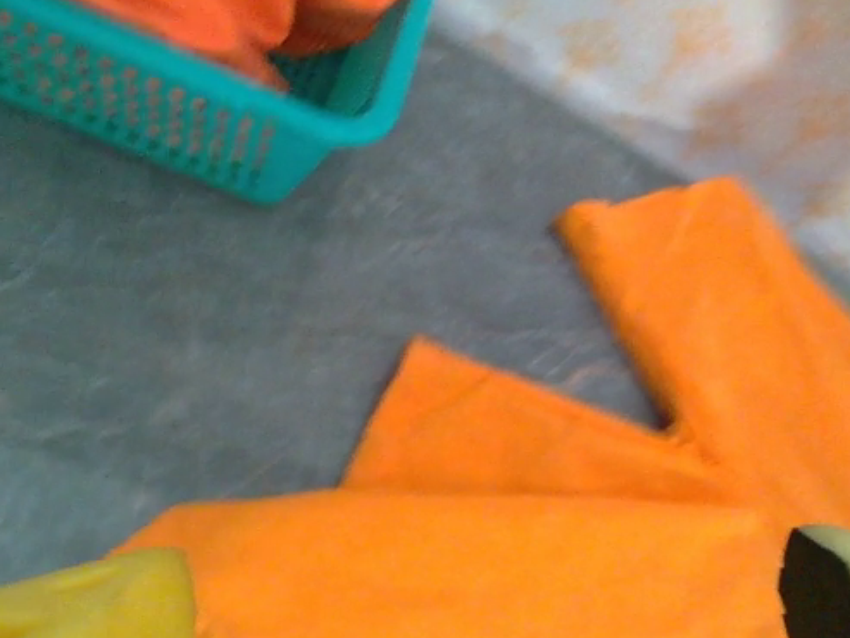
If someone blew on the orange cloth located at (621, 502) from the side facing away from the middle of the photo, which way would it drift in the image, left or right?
left
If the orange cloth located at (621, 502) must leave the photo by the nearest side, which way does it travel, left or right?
right
